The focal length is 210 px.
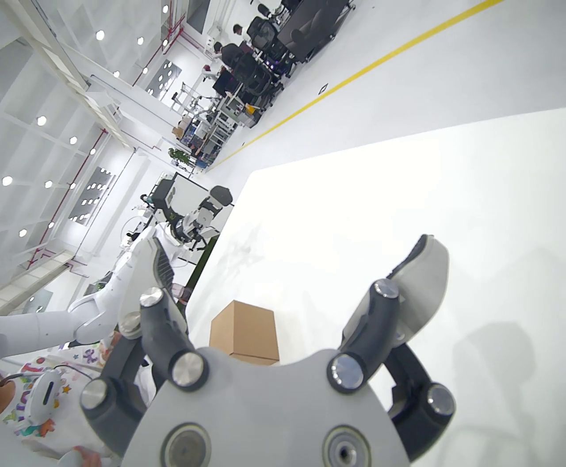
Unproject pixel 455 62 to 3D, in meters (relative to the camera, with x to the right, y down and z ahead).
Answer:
(0.991, -0.889, 1.039)

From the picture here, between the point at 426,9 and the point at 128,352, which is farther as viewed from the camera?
the point at 426,9

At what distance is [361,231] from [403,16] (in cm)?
258.3

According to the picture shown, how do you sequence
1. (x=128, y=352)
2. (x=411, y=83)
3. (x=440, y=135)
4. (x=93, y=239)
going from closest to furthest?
(x=128, y=352)
(x=440, y=135)
(x=411, y=83)
(x=93, y=239)

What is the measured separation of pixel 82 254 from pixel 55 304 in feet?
4.076

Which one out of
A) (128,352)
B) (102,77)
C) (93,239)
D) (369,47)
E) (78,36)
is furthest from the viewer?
(93,239)

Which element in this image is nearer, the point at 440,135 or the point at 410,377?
the point at 410,377

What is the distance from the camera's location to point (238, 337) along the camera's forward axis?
293 millimetres

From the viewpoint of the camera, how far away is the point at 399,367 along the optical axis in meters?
0.077

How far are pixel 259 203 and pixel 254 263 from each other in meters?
0.207

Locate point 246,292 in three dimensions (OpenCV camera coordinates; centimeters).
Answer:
(-7.1, 15.6, 47.5)

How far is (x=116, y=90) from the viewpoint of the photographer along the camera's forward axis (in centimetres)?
472.1

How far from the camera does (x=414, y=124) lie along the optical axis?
3.607ft

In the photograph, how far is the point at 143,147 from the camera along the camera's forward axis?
560.5cm

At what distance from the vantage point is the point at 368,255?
0.263 metres

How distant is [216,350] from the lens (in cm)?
6.3

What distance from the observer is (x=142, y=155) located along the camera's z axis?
5.589m

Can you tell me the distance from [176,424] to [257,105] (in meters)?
4.513

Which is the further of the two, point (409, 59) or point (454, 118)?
point (409, 59)

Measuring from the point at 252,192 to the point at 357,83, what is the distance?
1809 millimetres

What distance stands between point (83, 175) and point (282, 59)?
5.851 meters

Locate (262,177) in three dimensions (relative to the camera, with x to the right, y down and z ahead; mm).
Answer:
(-51, -156, 718)

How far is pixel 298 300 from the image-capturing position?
32.9 centimetres
